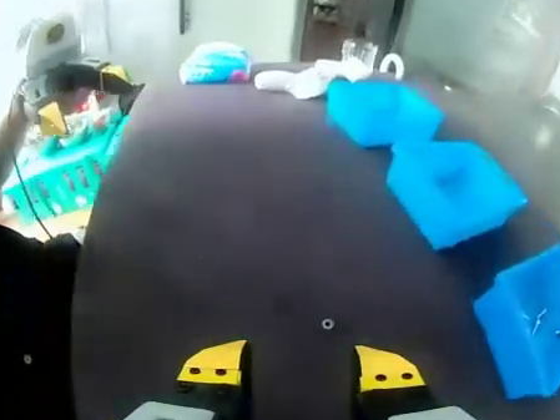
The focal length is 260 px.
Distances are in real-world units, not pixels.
As the crow flies, the point at (156,211) to the point at (357,254) is 20 centimeters.
In camera coordinates, the point at (114,51) has a depth of 128 centimeters.
Along the camera's viewing axis, the point at (457,309) is 19 centimeters out.
Depth comparison of the point at (357,254) and the point at (327,36): the farther is the point at (327,36).
From the lens, the point at (156,211) is about 25 centimeters away.
Of the two, the point at (230,269) and the point at (196,25), the farther is the point at (196,25).
